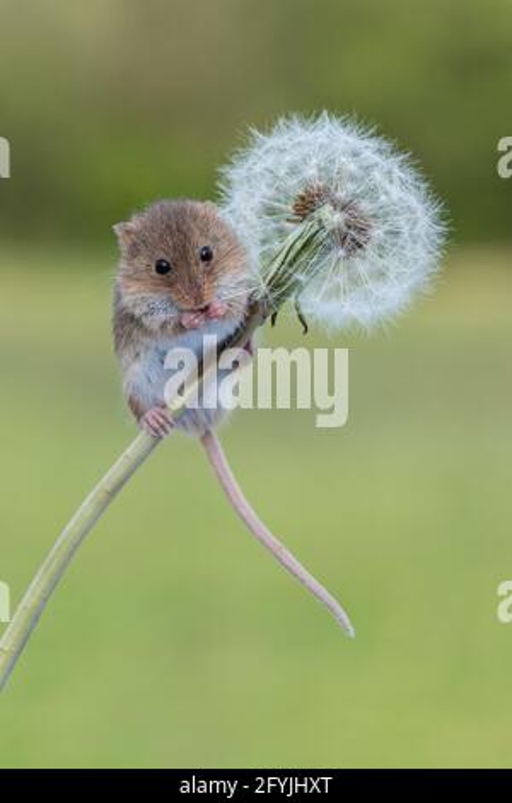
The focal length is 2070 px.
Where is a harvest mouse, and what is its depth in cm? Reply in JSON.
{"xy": [180, 313], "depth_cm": 42.3}
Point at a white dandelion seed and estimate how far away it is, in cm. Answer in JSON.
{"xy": [333, 219], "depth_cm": 41.0}
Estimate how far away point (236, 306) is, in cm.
41.2
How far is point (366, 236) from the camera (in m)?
0.413
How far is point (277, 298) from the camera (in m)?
0.403
